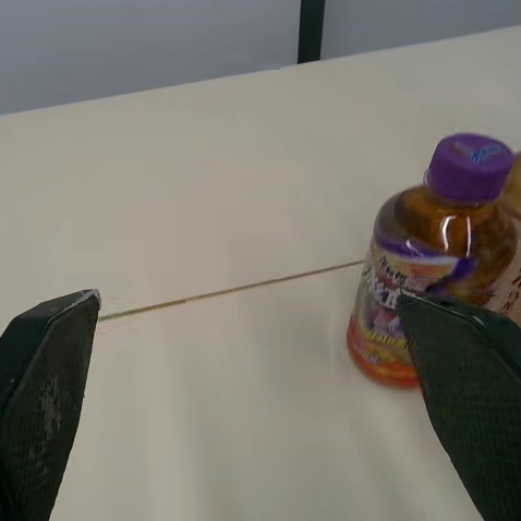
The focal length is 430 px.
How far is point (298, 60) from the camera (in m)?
0.783
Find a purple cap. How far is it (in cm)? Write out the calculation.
Position in the image: (470, 164)
Opposite edges: (433, 154), (503, 181)
Span in pixels = √((503 − 433)² + (181 − 154)²) = 75 px
Physical span ≈ 2.8 cm
Depth = focal length × physical span / span in pixels = 430 × 2.8 / 75 = 16.1 cm
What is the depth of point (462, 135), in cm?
18.0
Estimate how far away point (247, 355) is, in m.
0.294
